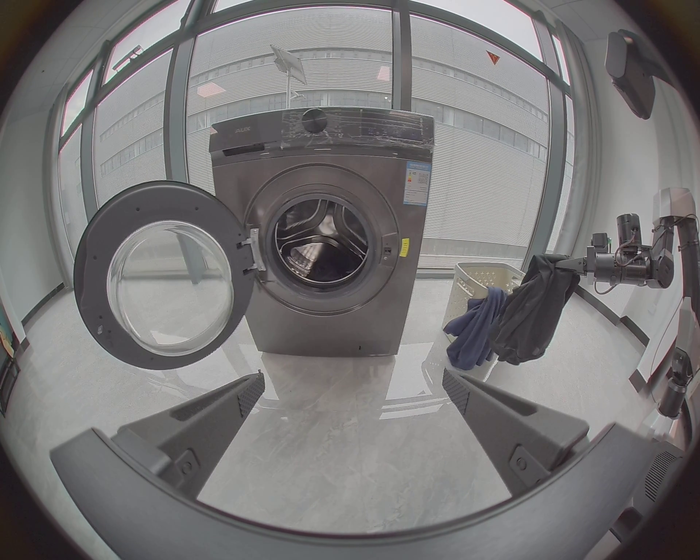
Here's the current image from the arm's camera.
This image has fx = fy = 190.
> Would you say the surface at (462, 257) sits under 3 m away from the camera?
Yes
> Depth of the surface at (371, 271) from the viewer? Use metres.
0.561 m
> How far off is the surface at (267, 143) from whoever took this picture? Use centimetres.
37.4 cm
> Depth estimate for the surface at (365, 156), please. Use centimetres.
40.4 cm
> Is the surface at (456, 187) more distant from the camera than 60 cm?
Yes
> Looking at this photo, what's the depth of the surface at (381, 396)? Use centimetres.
59.9 cm
